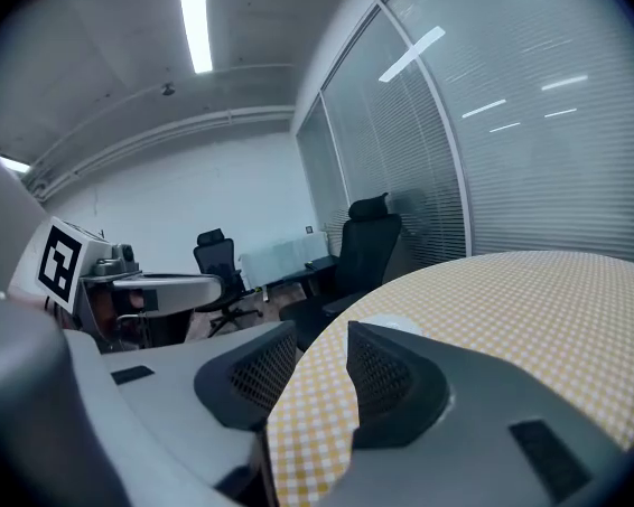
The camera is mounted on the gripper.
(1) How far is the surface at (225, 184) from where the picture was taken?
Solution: approximately 227.7 cm
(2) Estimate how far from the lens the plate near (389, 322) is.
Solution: approximately 34.2 cm
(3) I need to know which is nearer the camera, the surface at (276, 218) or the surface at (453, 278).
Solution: the surface at (453, 278)
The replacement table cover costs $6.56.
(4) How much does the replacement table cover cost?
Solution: The replacement table cover costs $6.56.
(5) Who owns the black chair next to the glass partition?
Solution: I can't tell from the photo.
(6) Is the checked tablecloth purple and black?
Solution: No, it's yellow and white.
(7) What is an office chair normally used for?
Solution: Sitting on, often at a desk.
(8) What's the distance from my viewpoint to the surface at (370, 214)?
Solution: approximately 104.8 cm
